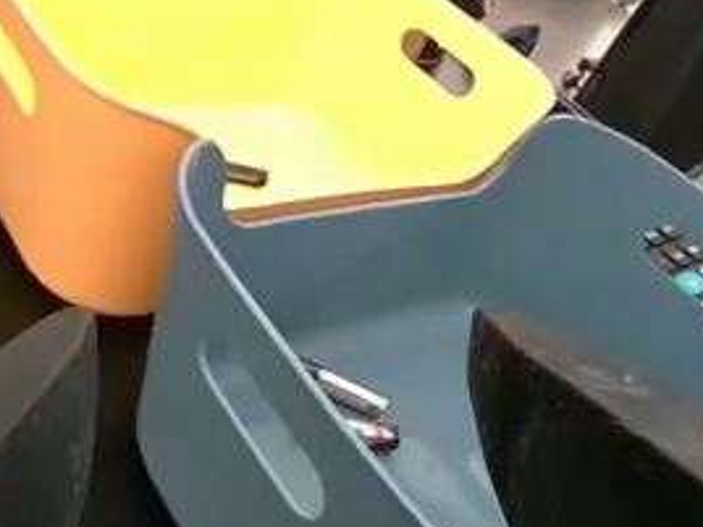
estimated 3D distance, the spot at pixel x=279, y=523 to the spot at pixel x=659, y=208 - 260 mm
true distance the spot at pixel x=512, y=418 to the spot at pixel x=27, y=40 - 275 mm
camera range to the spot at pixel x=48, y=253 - 347 mm
